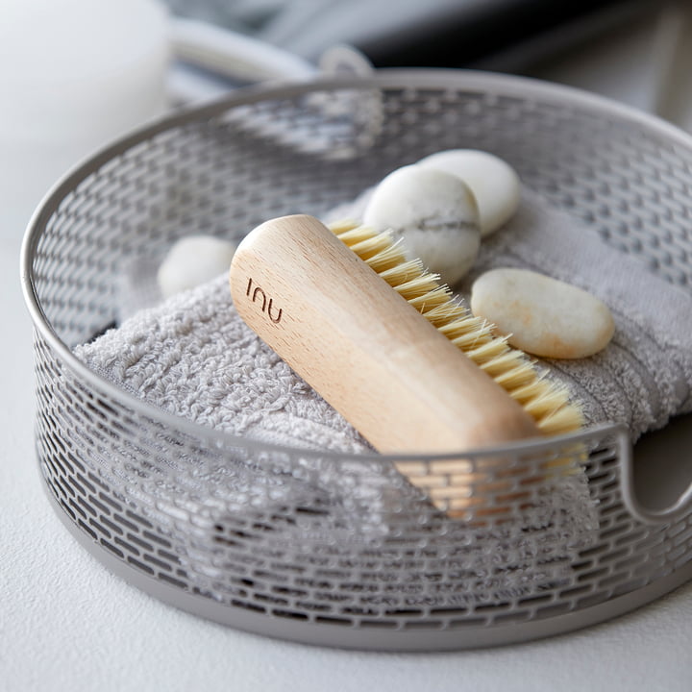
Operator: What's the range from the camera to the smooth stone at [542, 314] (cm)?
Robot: 48.2 centimetres
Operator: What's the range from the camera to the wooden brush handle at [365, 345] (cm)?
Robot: 43.1 centimetres
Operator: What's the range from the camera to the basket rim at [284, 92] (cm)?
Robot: 56.6 centimetres
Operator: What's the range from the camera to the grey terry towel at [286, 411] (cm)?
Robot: 46.2 centimetres
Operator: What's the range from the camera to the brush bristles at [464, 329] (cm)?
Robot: 45.5 centimetres
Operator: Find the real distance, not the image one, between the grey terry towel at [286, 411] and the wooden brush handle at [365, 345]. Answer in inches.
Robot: 1.7 inches
